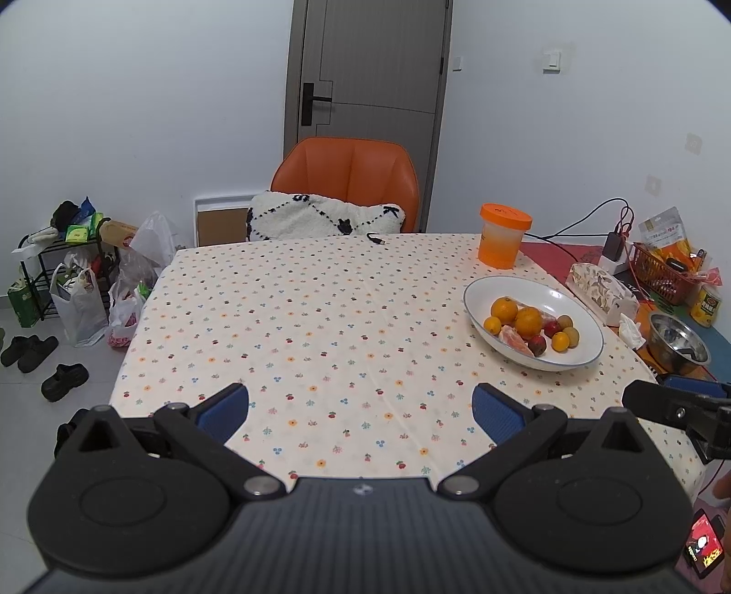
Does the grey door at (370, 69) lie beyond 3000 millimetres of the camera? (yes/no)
No

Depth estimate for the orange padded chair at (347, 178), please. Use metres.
~1.077 metres

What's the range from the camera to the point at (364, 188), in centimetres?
~107.1 centimetres

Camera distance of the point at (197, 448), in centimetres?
~7.0 centimetres

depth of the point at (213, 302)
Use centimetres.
~44.3 centimetres

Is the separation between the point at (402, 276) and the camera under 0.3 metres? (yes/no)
No

